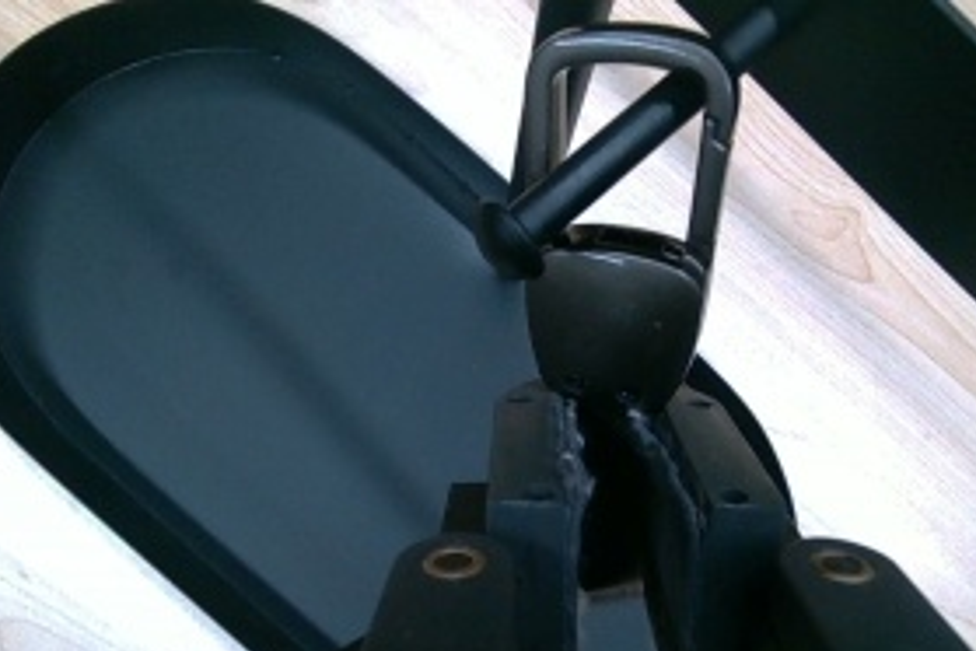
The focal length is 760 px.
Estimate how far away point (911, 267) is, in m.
0.279
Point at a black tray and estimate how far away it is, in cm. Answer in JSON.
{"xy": [229, 323], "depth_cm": 25.0}
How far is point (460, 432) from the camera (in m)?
0.255
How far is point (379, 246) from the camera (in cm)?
25.6
